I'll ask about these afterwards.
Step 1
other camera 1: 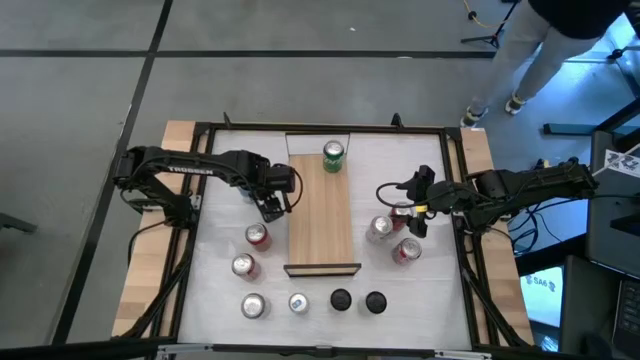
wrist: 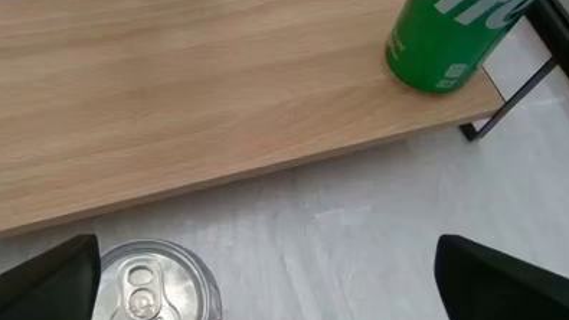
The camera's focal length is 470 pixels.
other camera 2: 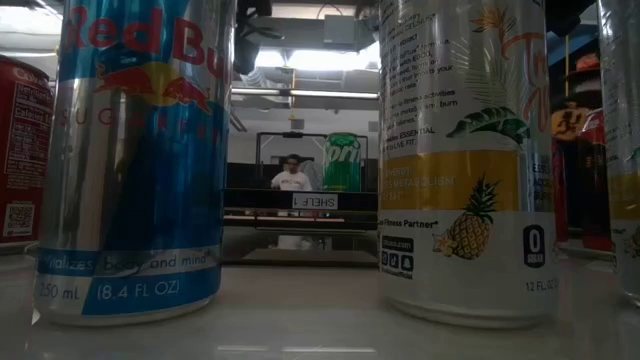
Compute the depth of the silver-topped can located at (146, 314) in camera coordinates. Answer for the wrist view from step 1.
0.177 metres

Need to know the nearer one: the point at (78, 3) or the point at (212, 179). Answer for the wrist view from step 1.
The point at (212, 179)

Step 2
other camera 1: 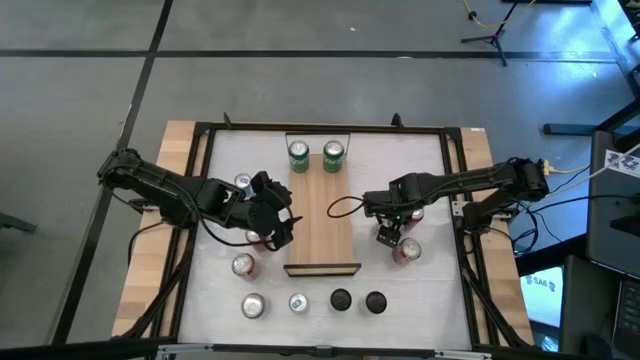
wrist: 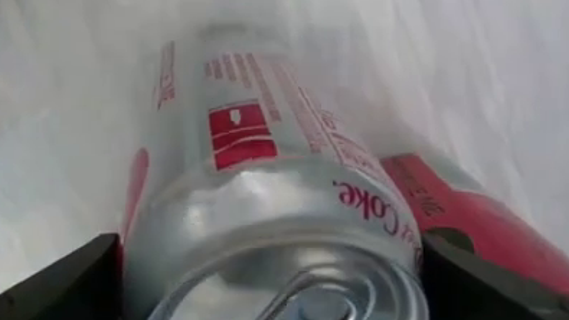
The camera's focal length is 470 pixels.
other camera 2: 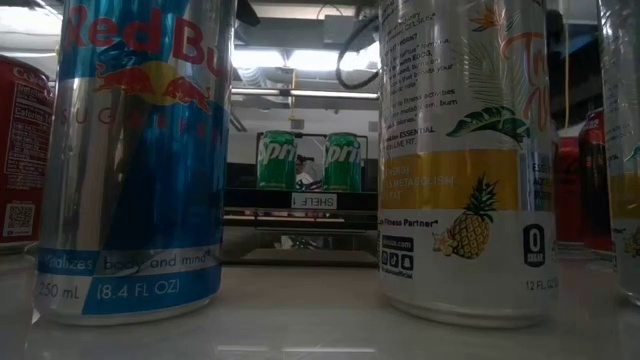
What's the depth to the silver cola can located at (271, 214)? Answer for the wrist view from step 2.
0.079 metres

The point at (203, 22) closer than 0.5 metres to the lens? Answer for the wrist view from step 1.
Yes

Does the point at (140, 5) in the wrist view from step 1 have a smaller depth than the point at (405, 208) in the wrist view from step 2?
No

